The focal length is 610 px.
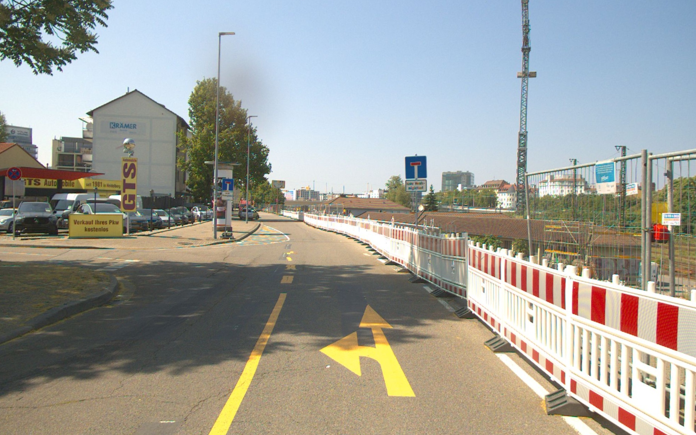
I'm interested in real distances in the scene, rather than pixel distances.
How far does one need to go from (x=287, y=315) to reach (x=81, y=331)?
2.84m

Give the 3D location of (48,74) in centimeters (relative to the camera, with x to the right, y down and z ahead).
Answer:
(-810, -368, 1648)

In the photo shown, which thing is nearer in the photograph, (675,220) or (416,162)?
(675,220)

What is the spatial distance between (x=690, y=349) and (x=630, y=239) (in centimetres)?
6177

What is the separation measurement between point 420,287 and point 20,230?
24.6 metres

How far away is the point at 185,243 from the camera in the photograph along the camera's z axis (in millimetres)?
29012

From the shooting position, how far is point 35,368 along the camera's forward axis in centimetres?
626

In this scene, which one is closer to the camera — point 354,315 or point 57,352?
point 57,352

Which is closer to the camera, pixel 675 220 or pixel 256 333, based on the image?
pixel 675 220

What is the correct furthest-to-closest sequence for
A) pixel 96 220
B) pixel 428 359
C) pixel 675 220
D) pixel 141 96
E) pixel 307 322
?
1. pixel 141 96
2. pixel 96 220
3. pixel 307 322
4. pixel 428 359
5. pixel 675 220

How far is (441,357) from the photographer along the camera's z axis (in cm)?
665

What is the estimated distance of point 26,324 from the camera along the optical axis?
8.26m

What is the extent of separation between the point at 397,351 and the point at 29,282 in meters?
8.35

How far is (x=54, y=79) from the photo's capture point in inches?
666

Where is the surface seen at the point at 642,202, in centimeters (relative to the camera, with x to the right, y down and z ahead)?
(253, -12, 521)

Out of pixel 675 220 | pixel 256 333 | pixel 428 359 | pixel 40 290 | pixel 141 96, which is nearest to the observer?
pixel 675 220

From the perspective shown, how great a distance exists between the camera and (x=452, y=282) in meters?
10.6

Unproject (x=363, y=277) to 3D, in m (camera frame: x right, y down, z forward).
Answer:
(0.37, 1.34, 14.33)

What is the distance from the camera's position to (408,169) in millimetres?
16871

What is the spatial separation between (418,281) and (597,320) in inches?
344

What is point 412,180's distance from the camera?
16872mm

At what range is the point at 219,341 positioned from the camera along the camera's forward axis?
24.6ft

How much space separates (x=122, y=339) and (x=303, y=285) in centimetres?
535
